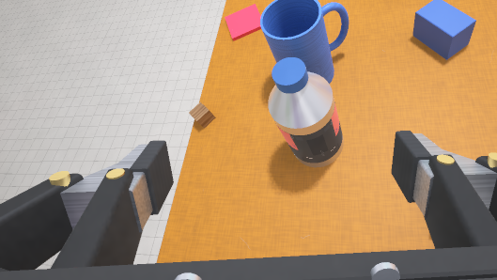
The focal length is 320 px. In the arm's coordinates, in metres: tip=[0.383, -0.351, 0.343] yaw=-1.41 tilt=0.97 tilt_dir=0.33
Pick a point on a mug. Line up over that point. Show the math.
Mug: pixel (295, 22)
Going straight down, the gripper lands at: (347, 251)
Offset right in the image ~ -0.023 m
Offset up in the image ~ 0.267 m
Image right, in the arm's axes = (cos(yaw), sin(yaw)) = (cos(-1.41), sin(-1.41)) = (0.160, -0.987)
Image up, in the arm's axes = (-sin(yaw), cos(yaw)) = (0.987, 0.160)
Move = offset right * image right + offset up * image up = -0.023 * (0.160, -0.987) + 0.267 * (0.987, 0.160) = (0.260, 0.065) m
Target = tip + move = (0.383, -0.351) + (0.260, 0.065) = (0.643, -0.286) m
Distance to move = sqrt(0.260**2 + 0.065**2) = 0.268 m
Lined up before moving (within 0.02 m)? 0.268 >= 0.02, so no
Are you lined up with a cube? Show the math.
Cube: pixel (202, 115)
Going straight down, the gripper lands at: (347, 251)
Offset right in the image ~ -0.170 m
Offset up in the image ~ 0.182 m
Image right, in the arm's axes = (cos(yaw), sin(yaw)) = (cos(-1.41), sin(-1.41)) = (0.160, -0.987)
Image up, in the arm's axes = (-sin(yaw), cos(yaw)) = (0.987, 0.160)
Move = offset right * image right + offset up * image up = -0.170 * (0.160, -0.987) + 0.182 * (0.987, 0.160) = (0.152, 0.197) m
Target = tip + move = (0.383, -0.351) + (0.152, 0.197) = (0.535, -0.154) m
Distance to move = sqrt(0.152**2 + 0.197**2) = 0.249 m
Lined up (within 0.02 m)? 0.249 >= 0.02, so no
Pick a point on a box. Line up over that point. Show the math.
Box: pixel (442, 27)
Going straight down, the gripper lands at: (347, 251)
Offset right in the image ~ 0.154 m
Offset up in the image ~ 0.231 m
Image right, in the arm's axes = (cos(yaw), sin(yaw)) = (cos(-1.41), sin(-1.41)) = (0.160, -0.987)
Image up, in the arm's axes = (-sin(yaw), cos(yaw)) = (0.987, 0.160)
Move = offset right * image right + offset up * image up = 0.154 * (0.160, -0.987) + 0.231 * (0.987, 0.160) = (0.253, -0.115) m
Target = tip + move = (0.383, -0.351) + (0.253, -0.115) = (0.636, -0.466) m
Distance to move = sqrt(0.253**2 + (-0.115)**2) = 0.278 m
Lined up before moving (within 0.02 m)? 0.278 >= 0.02, so no
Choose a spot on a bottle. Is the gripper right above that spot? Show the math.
Bottle: pixel (305, 113)
Going straight down, the gripper lands at: (347, 251)
Offset right in the image ~ -0.013 m
Offset up in the image ~ 0.101 m
Image right, in the arm's axes = (cos(yaw), sin(yaw)) = (cos(-1.41), sin(-1.41)) = (0.160, -0.987)
Image up, in the arm's axes = (-sin(yaw), cos(yaw)) = (0.987, 0.160)
Move = offset right * image right + offset up * image up = -0.013 * (0.160, -0.987) + 0.101 * (0.987, 0.160) = (0.098, 0.029) m
Target = tip + move = (0.383, -0.351) + (0.098, 0.029) = (0.481, -0.322) m
Distance to move = sqrt(0.098**2 + 0.029**2) = 0.102 m
Lined up (within 0.02 m)? 0.102 >= 0.02, so no
